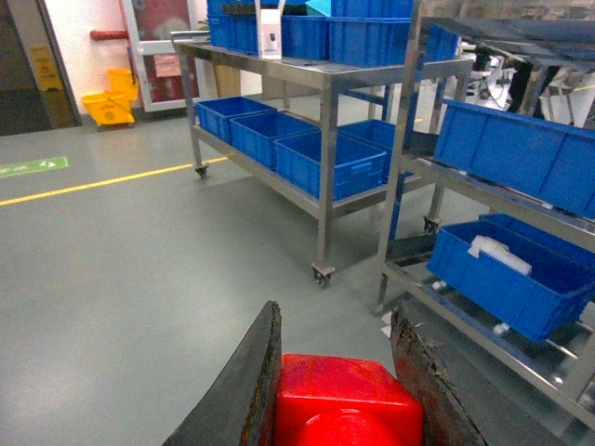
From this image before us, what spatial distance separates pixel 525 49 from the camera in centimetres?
115.2

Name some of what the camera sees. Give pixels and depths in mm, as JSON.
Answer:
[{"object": "red block", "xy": [345, 402], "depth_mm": 78}, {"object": "shelf", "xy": [328, 158], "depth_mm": 1342}]

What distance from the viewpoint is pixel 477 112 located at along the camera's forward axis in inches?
38.72

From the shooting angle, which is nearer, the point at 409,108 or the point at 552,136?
the point at 552,136

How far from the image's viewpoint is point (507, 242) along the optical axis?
136.8 centimetres

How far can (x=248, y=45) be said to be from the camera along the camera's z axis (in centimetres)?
184.0

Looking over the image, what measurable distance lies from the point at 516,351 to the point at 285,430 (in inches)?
45.27

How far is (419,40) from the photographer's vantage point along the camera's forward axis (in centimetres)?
98.6

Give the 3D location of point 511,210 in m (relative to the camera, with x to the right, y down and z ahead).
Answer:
(0.502, -0.053, 0.893)

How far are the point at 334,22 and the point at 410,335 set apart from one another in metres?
1.674

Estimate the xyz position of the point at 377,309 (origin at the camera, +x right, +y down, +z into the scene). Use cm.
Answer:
(30.0, 31.0, 149.3)

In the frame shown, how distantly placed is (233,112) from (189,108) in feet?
0.948

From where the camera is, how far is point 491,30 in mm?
966

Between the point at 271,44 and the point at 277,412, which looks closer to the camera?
the point at 277,412

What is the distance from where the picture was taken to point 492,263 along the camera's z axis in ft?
3.672

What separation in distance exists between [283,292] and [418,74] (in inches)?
39.80

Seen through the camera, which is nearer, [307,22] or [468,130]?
[468,130]

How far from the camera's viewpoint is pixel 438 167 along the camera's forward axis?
3.512 feet
